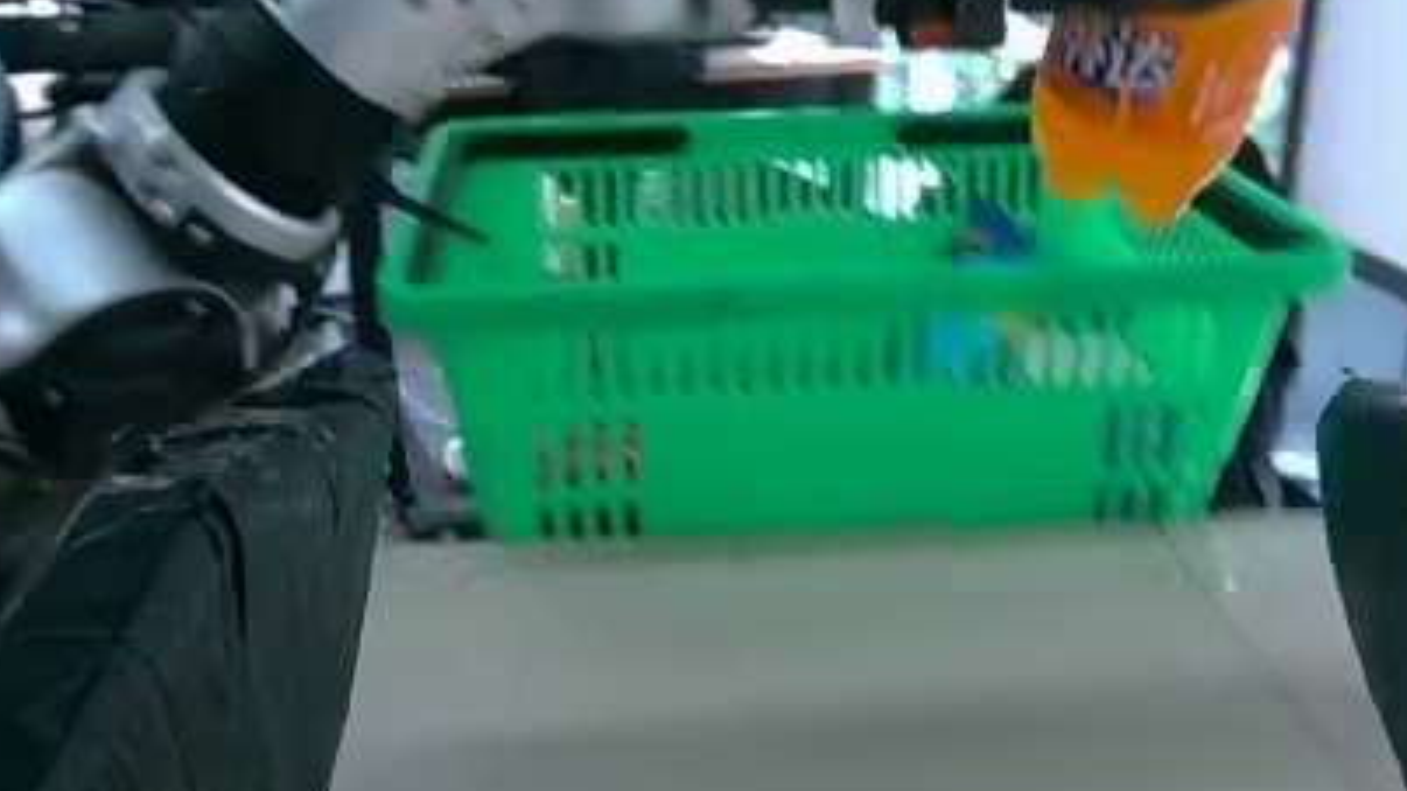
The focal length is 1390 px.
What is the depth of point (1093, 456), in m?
0.609
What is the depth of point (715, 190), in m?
0.790
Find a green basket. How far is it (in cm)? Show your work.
Pixel: (834, 334)
Edge pixels: (398, 329), (1300, 308)
Apparent size = √((1300 − 398)² + (329 − 308)²) = 902 px
Real size ≈ 37.6 cm
Depth = focal length × real size ÷ apparent size = 1390 × 37.6 ÷ 902 = 57.9 cm
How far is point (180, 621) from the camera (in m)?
0.066
